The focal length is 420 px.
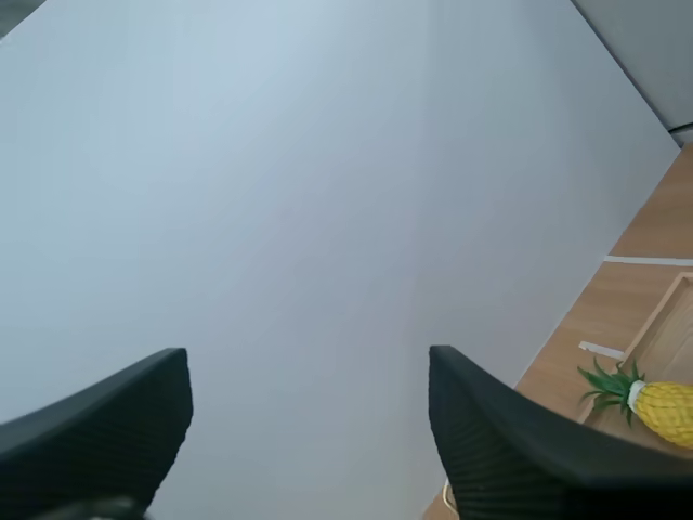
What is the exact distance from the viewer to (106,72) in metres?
0.47

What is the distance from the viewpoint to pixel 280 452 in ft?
1.83

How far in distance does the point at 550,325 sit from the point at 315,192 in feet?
1.44

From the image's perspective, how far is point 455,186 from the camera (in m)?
0.61

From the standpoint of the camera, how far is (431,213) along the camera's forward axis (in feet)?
1.97

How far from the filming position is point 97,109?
0.47 meters

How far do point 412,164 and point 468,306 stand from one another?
227mm

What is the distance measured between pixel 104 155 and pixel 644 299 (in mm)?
725

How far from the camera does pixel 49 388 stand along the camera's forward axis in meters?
0.46

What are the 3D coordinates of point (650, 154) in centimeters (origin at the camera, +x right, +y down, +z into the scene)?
(51.4, -17.8, 72.2)

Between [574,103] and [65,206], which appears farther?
[574,103]

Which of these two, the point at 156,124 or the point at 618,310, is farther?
the point at 618,310

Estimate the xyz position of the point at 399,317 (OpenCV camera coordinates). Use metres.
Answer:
(0.064, 0.086, 0.597)

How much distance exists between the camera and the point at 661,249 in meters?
0.63

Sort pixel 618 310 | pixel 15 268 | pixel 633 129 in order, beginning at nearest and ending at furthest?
pixel 15 268
pixel 618 310
pixel 633 129

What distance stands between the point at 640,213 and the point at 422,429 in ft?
1.70

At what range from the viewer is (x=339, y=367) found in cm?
57.4

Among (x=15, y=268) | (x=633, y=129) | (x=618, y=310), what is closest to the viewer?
(x=15, y=268)

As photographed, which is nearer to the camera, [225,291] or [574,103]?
[225,291]

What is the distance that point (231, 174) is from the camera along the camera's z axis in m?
0.51

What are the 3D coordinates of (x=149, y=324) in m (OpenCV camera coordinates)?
(-0.239, 0.079, 0.492)

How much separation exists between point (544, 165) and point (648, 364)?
12.55 inches

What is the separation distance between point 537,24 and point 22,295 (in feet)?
2.56
